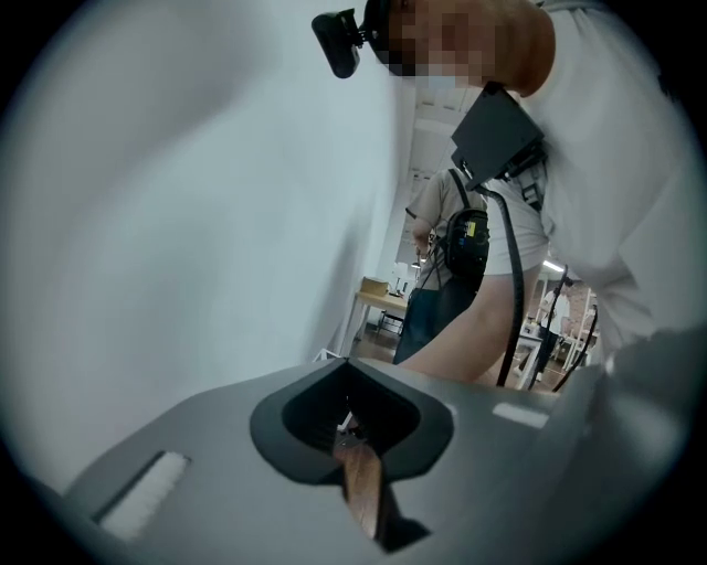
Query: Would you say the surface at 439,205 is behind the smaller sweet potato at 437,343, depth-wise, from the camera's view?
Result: I can't see the smaller sweet potato here.
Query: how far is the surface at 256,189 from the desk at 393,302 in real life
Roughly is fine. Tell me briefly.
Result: Looks like 1056 millimetres.
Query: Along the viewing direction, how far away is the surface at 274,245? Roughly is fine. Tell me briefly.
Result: Depth: 275 millimetres.
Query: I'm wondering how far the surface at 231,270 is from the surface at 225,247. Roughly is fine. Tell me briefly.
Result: Roughly 35 millimetres in a straight line.
